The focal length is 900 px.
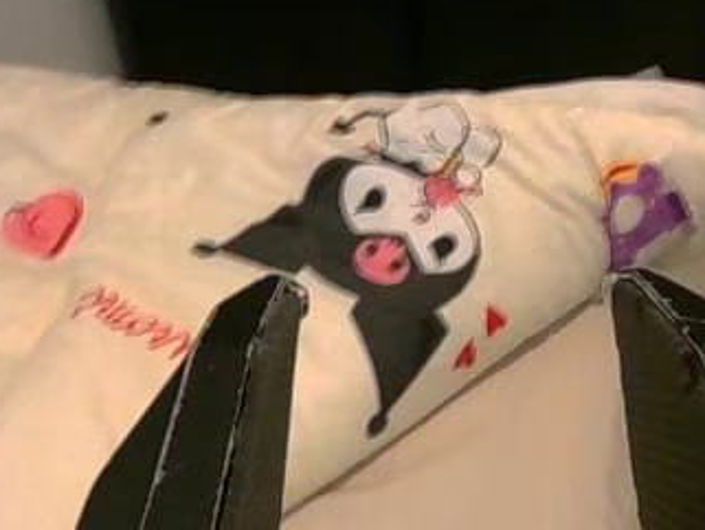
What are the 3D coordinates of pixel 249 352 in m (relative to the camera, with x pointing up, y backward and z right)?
(-0.009, -0.091, -0.010)

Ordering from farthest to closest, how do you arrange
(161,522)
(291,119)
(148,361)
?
(291,119)
(148,361)
(161,522)

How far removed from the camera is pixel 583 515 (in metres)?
0.598

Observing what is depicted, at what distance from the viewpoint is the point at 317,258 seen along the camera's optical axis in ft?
2.173

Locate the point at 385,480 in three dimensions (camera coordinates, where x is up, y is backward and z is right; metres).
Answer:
(-0.147, -0.627, 0.023)

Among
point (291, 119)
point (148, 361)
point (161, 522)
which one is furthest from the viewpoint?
point (291, 119)

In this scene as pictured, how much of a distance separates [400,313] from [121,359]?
19.0cm

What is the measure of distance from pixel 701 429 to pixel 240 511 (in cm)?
4.3

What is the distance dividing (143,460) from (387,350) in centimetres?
54.5

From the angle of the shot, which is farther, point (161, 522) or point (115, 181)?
point (115, 181)

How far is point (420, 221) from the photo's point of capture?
0.668 meters

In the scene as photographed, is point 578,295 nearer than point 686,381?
No

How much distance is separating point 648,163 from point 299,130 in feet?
0.923

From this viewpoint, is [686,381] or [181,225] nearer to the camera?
[686,381]

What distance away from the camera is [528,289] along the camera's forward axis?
666 millimetres

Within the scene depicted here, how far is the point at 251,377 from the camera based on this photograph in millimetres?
90

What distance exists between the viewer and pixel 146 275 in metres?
0.672

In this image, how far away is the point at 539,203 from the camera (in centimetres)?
67.9

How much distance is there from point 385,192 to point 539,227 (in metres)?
0.119

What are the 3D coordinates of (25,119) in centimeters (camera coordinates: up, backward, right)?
(14.6, -91.0, -32.6)

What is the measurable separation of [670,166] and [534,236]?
0.129m

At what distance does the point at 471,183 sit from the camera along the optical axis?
0.680 meters

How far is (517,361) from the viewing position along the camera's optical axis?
2.301 feet
